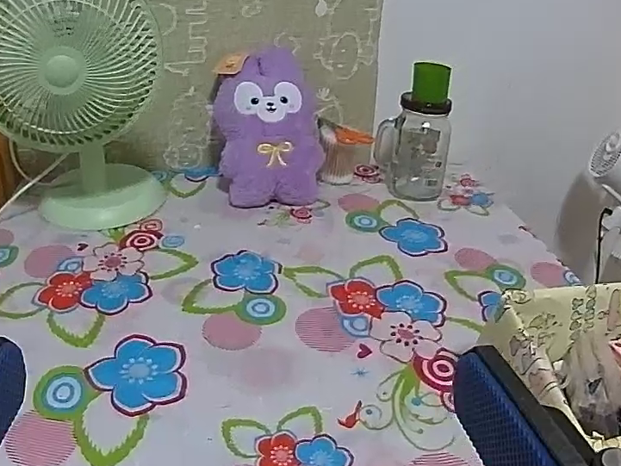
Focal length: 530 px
1. Is it untrue that the purple plush toy is not left of the green desk fan?
No.
2. To widen the gap between the green desk fan and the purple plush toy by moving only the purple plush toy, should it be shoved left or right in the image?
Right.
